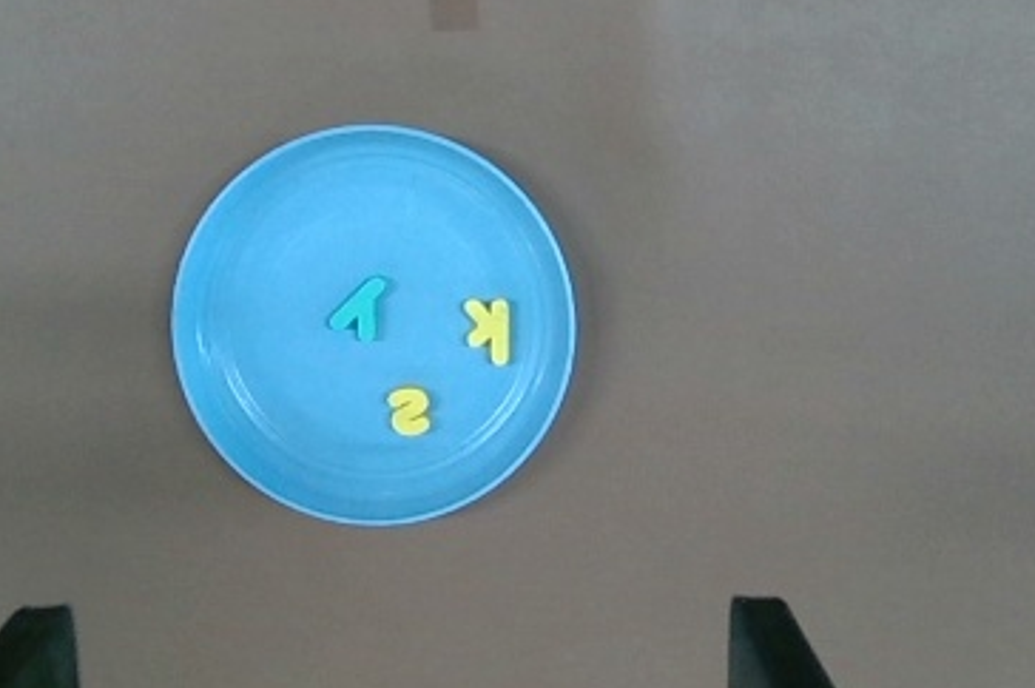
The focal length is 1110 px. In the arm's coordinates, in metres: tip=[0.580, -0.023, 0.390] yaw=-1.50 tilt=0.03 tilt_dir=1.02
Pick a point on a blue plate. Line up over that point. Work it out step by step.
Blue plate: at (228, 368)
Spot straight below the gripper: (478, 274)
Offset right in the picture ≈ -0.127 m
Offset up in the picture ≈ -0.044 m
Picture right, in the arm's axes = (cos(yaw), sin(yaw)) = (cos(-1.50), sin(-1.50)) = (0.071, -0.997)
Picture up, in the arm's axes = (-sin(yaw), cos(yaw)) = (0.997, 0.071)
Move = offset right · picture right + offset up · picture up = -0.127 · (0.071, -0.997) + (-0.044) · (0.997, 0.071) = (-0.053, 0.123) m
Goal = tip + move = (0.580, -0.023) + (-0.053, 0.123) = (0.527, 0.100) m
Distance to move = √((-0.053)² + 0.123²) = 0.134 m
Lined up already (within 0.02 m)? 0.134 ≥ 0.02, so no
